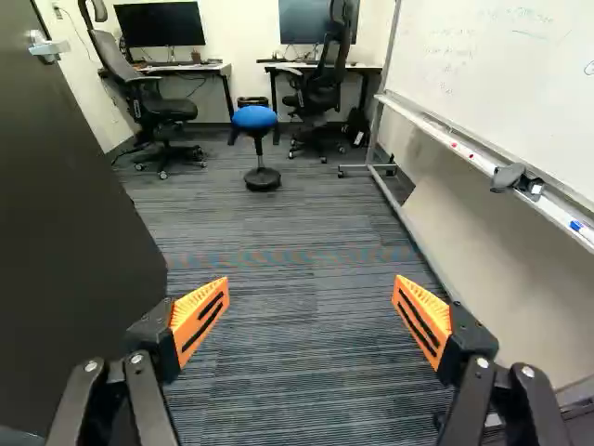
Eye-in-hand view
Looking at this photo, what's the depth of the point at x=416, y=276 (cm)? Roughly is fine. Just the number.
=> 125
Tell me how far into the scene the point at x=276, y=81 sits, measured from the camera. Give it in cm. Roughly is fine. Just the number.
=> 270
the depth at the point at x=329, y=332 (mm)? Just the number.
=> 1010
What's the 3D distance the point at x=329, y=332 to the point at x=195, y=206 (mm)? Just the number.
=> 1370
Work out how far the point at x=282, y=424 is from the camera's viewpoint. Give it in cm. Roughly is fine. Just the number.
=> 77
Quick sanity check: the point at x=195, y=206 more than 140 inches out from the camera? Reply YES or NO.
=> NO
